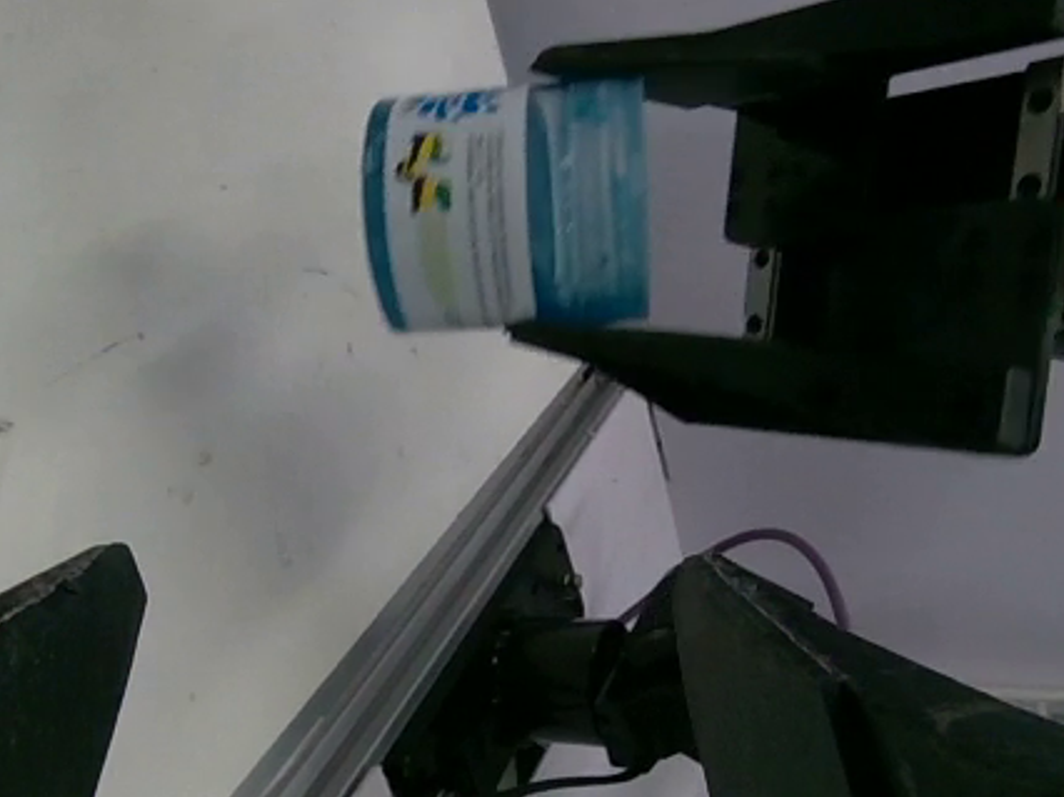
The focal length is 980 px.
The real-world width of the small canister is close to 7.0 centimetres.
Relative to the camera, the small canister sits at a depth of 23.9 centimetres.
